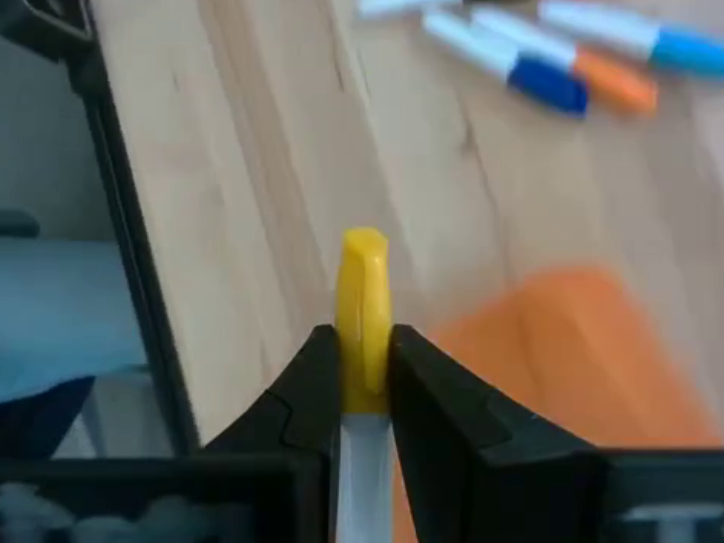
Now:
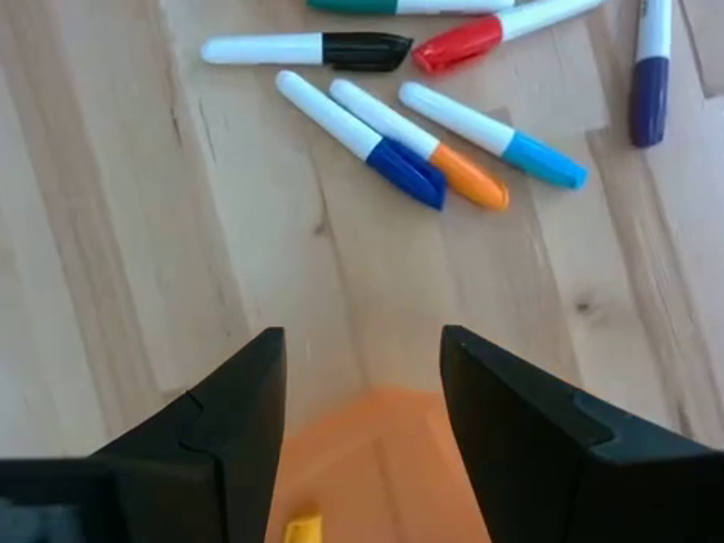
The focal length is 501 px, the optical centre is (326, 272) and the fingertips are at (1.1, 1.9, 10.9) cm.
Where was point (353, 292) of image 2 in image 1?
[499, 200]
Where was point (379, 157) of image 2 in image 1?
[519, 73]
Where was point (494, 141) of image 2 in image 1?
[639, 40]
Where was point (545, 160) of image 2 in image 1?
[699, 50]
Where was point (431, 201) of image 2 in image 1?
[573, 108]
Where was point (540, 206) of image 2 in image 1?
[699, 102]
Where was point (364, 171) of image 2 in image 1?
[507, 92]
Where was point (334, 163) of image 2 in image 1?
[477, 89]
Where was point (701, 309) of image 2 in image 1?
out of view
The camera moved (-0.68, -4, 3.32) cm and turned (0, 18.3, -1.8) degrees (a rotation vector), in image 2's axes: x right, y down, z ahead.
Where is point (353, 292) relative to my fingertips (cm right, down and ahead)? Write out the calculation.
Match in image 1: (499, 200)
Lens distortion: small
With the camera's turn undone = (499, 200) rotated by (0, -18.3, 1.8) degrees = (335, 207)
Parallax in y = 207 - 292 = -85 px
Pixels from centre = 207 - 272 = -65 px
Depth = (focal length * move down - pixels from centre * move ahead) / parallax = (501 * (-4) - (-65) * 3.32) / (-85) = (-2004 - (-215.8)) / (-85) = -1788.2 / (-85) = 21.0 cm
Right of the camera = (x - centre x) * depth / focal length = (353 - 326) * 21.0 / 501 = 1.1 cm
Down from the camera = (y - centre y) * depth / focal length = (292 - 272) * 21.0 / 501 = 0.8 cm
From the fingertips = (right, down, depth) - fingertips = (1.1, 0.8, 21.0) - (1.1, 1.9, 10.9) = (0.0, -1.1, 10.1) cm
Between the fingers? no
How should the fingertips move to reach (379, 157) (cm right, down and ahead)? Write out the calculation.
Match in image 1: (519, 73)
Lens distortion: small
With the camera's turn undone = (519, 73) rotated by (0, -18.3, 1.8) degrees = (356, 90)
Parallax in y = 90 - 157 = -67 px
Pixels from centre = 90 - 272 = -182 px
Depth = (focal length * move down - pixels from centre * move ahead) / parallax = (501 * (-4) - (-182) * 3.32) / (-67) = (-2004 - (-604.24)) / (-67) = -1399.76 / (-67) = 20.9 cm
Right of the camera = (x - centre x) * depth / focal length = (379 - 326) * 20.9 / 501 = 2.2 cm
Down from the camera = (y - centre y) * depth / focal length = (157 - 272) * 20.9 / 501 = -4.8 cm
From the fingertips = (right, down, depth) - fingertips = (2.2, -4.8, 20.9) - (1.1, 1.9, 10.9) = (1.1, -6.7, 10.0) cm
Between the fingers? no
